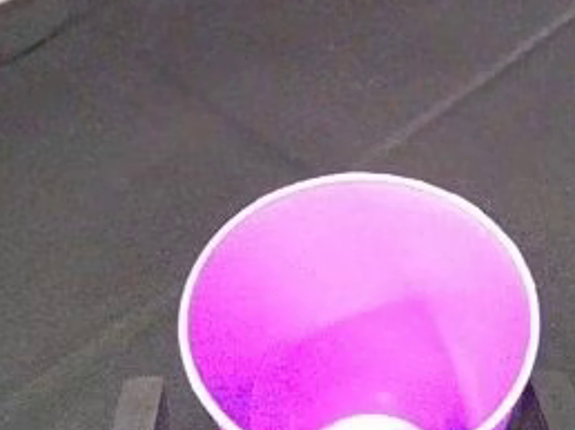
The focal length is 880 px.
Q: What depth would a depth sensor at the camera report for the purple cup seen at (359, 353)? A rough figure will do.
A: 217 millimeters
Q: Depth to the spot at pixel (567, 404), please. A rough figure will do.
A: 170 millimeters
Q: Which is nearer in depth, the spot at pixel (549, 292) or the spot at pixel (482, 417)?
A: the spot at pixel (482, 417)
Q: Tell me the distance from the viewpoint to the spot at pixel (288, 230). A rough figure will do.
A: 184 millimeters
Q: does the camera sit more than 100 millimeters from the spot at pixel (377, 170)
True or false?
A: true
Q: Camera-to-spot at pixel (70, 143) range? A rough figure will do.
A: 317 millimeters
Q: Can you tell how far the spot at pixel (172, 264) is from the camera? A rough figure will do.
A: 276 millimeters
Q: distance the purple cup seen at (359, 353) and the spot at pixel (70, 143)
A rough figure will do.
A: 150 millimeters
